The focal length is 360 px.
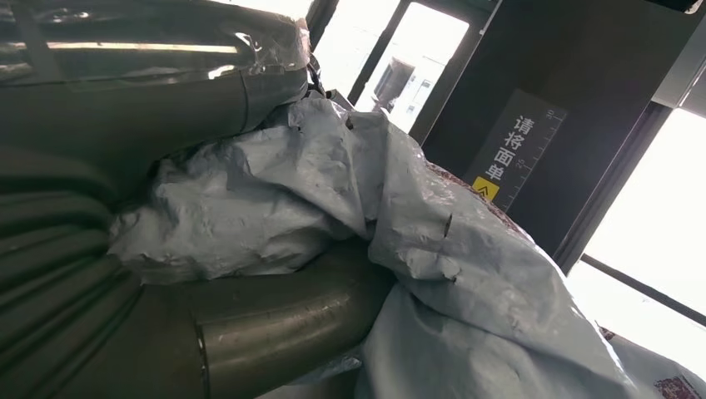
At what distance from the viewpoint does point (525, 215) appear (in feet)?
1.086

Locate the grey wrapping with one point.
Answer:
(333, 191)
